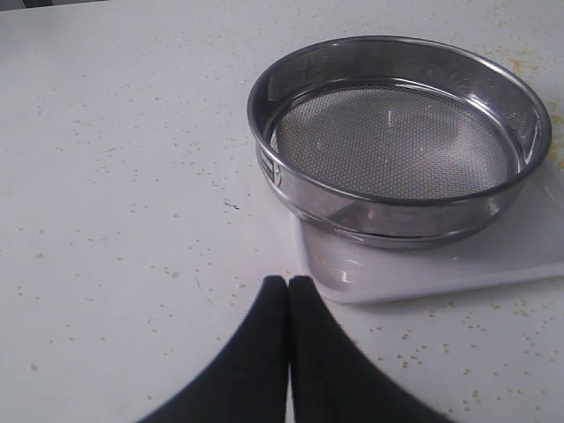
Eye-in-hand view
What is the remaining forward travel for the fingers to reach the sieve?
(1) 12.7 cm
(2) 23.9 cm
2
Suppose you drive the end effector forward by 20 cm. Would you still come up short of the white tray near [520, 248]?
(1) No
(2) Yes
1
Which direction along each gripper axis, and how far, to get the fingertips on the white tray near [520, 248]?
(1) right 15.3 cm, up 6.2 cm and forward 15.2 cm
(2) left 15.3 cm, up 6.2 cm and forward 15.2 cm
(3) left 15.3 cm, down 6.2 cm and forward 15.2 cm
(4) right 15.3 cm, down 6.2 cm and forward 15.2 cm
4
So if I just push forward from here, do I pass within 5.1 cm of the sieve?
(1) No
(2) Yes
1
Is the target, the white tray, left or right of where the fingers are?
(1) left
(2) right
2
